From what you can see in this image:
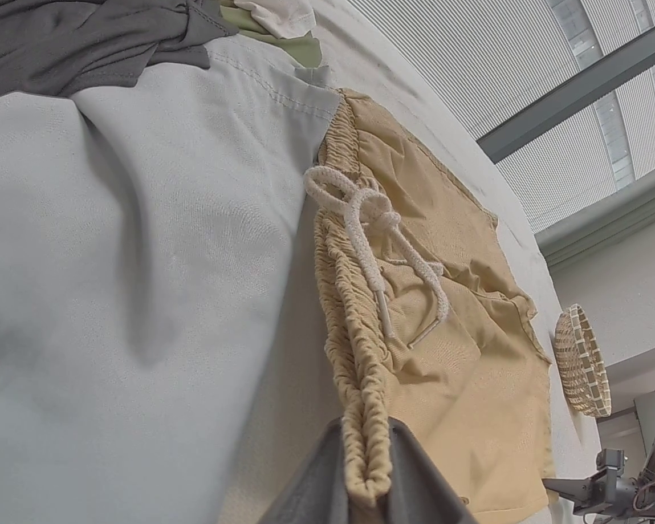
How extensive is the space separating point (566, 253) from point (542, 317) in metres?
1.439

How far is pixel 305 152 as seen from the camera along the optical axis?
7.97 inches

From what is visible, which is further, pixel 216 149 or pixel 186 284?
pixel 216 149

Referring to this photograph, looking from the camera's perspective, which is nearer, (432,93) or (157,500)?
(157,500)

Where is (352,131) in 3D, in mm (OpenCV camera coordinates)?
(18, -102, 219)

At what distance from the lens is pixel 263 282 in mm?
139

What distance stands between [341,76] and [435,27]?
3.215 ft

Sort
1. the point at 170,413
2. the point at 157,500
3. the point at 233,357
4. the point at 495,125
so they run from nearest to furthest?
the point at 157,500, the point at 170,413, the point at 233,357, the point at 495,125

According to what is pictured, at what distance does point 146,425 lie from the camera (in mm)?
79

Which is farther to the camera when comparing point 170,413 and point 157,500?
point 170,413

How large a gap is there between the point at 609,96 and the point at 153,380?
1833 millimetres

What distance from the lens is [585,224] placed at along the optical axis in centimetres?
133.3

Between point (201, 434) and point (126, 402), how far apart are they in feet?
0.091

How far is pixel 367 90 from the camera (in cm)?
39.8

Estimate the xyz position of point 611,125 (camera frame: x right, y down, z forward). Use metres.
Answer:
(1.442, -0.721, 1.014)

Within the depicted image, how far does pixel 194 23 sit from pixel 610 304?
221.2 cm

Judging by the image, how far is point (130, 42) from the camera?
107 mm

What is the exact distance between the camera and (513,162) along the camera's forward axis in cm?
128.6

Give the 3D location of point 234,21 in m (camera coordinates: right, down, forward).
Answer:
(-0.083, -0.203, 0.204)

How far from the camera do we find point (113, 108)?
95 millimetres

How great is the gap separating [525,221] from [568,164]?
565 mm

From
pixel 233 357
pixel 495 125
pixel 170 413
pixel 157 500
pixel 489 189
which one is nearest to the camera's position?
pixel 157 500

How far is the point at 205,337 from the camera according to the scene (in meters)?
0.109
